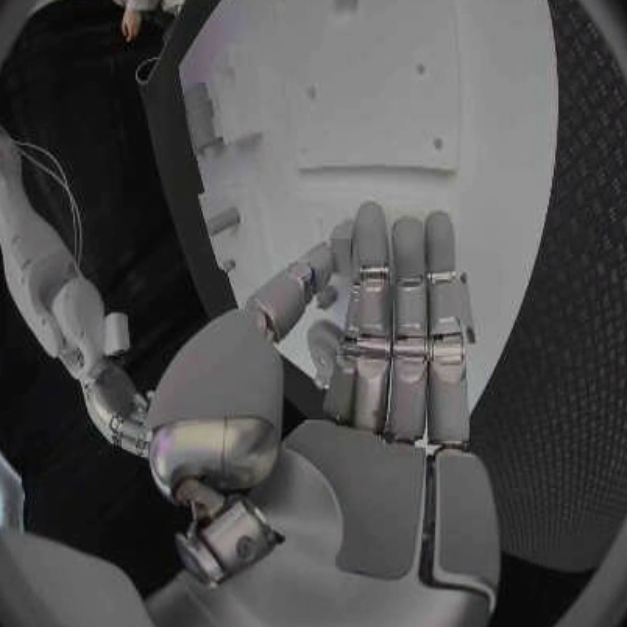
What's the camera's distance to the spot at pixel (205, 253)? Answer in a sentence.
I'd estimate 0.408 m.
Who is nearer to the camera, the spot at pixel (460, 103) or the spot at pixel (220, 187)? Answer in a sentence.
That's the spot at pixel (460, 103).
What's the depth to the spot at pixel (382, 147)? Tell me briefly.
Maybe 0.100 m.
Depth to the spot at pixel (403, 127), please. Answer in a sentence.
It's 0.087 m away.
